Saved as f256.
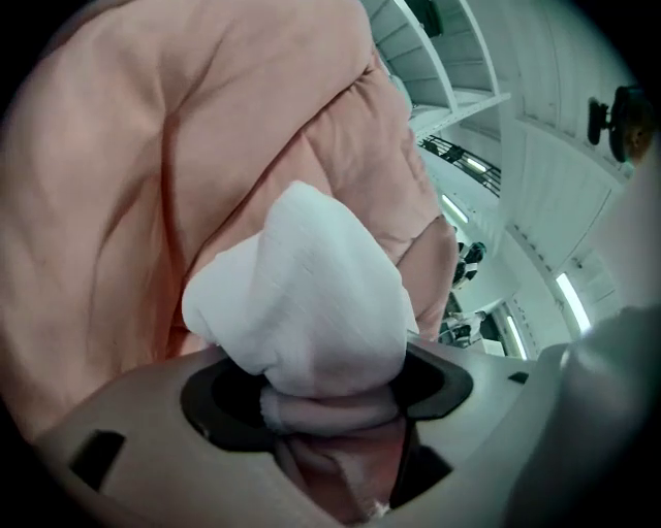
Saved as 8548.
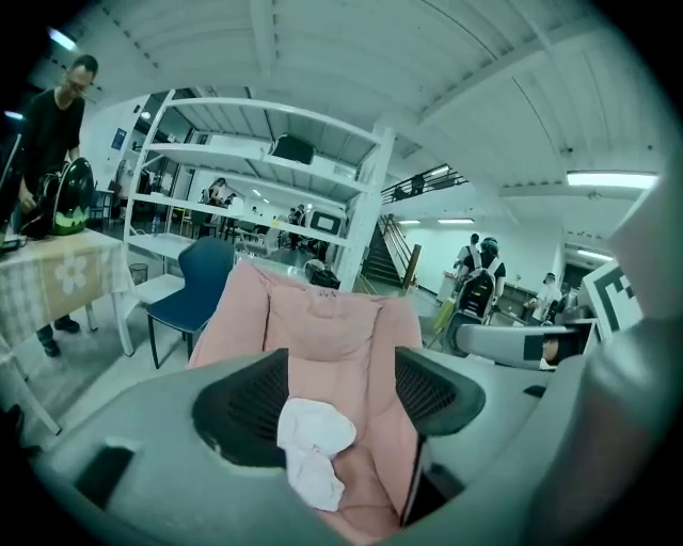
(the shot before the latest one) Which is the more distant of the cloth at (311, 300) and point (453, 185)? Point (453, 185).
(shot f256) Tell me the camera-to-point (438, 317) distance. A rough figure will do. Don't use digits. Thirteen inches.
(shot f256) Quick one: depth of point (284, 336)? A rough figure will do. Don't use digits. Three inches.
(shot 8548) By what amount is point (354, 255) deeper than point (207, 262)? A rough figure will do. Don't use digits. Twenty-five inches.
